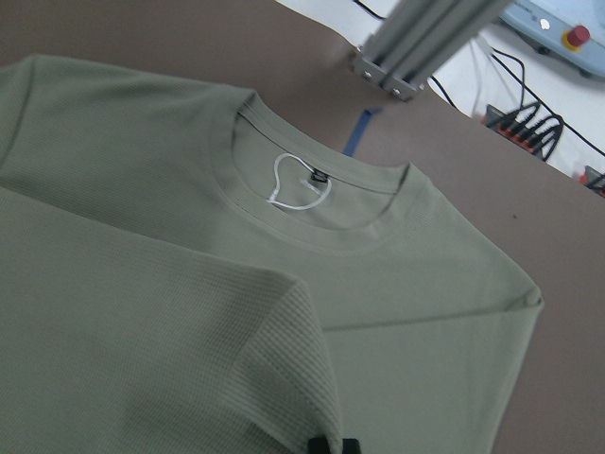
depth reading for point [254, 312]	8 inches
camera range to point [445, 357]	15 inches
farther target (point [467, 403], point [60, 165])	Point [467, 403]
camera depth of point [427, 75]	16 inches
